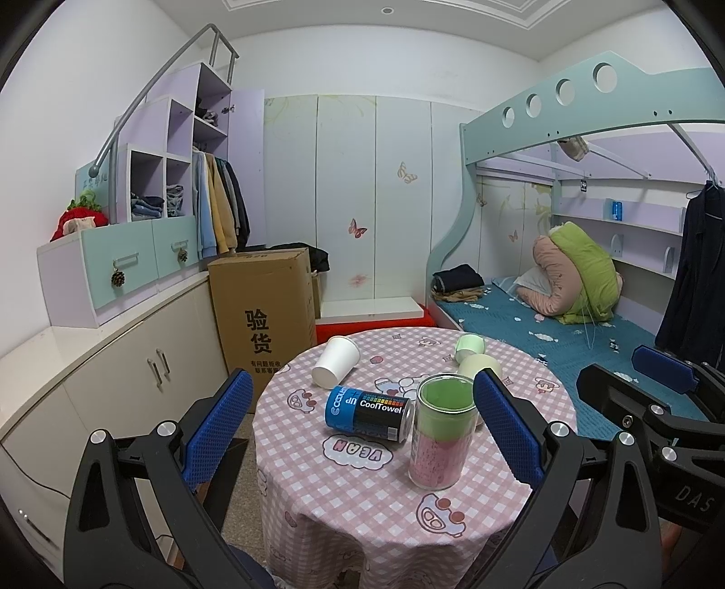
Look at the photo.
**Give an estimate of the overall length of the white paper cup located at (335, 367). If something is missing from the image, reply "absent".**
It comes to about 107mm.

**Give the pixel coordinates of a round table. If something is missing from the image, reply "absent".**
(363, 499)

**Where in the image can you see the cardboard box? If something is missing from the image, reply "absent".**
(265, 313)

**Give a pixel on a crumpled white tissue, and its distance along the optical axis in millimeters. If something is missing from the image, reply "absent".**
absent

